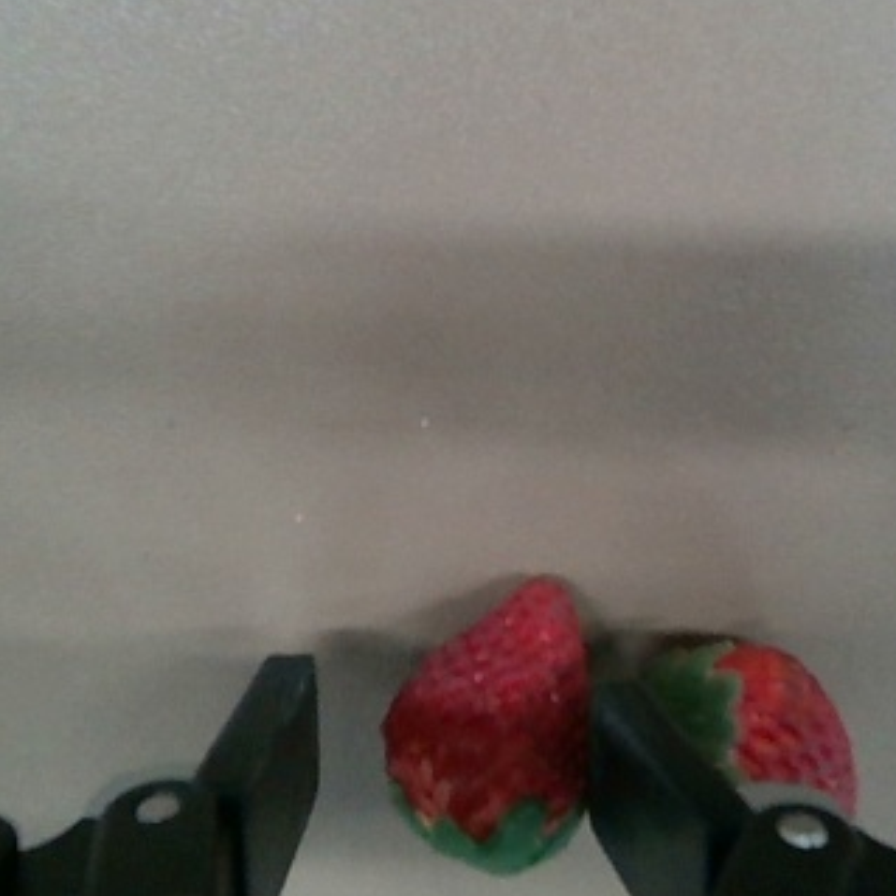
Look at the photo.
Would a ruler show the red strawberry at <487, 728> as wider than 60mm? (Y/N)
N.

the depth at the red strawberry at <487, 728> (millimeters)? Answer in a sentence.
The depth of the red strawberry at <487, 728> is 144mm.

